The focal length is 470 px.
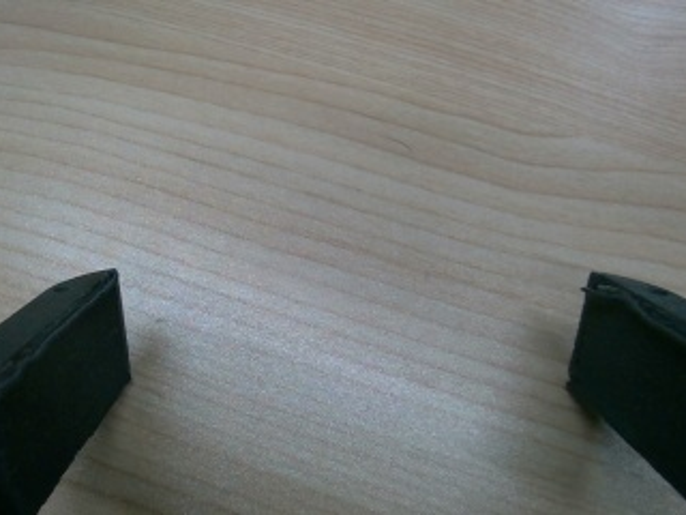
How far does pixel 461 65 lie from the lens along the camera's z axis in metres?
0.136

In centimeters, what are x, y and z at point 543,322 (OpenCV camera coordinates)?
(4.3, 1.4, 10.4)

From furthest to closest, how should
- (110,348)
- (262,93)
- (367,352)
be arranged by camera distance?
(262,93)
(367,352)
(110,348)

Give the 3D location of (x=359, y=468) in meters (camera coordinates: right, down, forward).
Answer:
(0.003, 0.040, 0.089)

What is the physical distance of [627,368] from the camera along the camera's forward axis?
0.234 ft

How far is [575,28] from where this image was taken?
145 millimetres

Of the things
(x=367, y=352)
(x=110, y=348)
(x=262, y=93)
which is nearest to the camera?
(x=110, y=348)

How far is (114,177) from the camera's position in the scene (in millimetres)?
113

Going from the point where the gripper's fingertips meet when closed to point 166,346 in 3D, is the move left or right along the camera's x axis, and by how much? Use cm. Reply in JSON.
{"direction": "left", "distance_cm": 3.7}

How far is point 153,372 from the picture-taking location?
3.68 inches

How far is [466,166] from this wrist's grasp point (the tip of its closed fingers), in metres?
0.044

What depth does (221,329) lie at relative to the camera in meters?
0.098

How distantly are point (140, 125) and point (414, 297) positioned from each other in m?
0.084

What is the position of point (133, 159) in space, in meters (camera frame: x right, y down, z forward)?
(-0.054, -0.025, 0.116)

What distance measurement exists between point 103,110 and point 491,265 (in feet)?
0.355

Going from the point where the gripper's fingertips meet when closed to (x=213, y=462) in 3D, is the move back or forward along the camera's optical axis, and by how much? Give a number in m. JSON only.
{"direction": "back", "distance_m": 0.026}

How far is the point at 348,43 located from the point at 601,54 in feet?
0.241

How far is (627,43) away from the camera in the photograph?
0.143 meters

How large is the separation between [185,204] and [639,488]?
0.111 metres

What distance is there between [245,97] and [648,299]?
10.3 centimetres

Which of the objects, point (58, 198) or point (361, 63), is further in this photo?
point (361, 63)

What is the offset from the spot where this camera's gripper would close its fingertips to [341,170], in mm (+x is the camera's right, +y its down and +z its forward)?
(0, -28, 5)

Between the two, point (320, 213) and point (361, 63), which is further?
point (361, 63)

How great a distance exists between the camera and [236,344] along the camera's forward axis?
97mm

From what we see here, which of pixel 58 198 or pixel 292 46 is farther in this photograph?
pixel 292 46

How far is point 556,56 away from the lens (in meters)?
0.139

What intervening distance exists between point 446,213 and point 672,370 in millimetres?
59
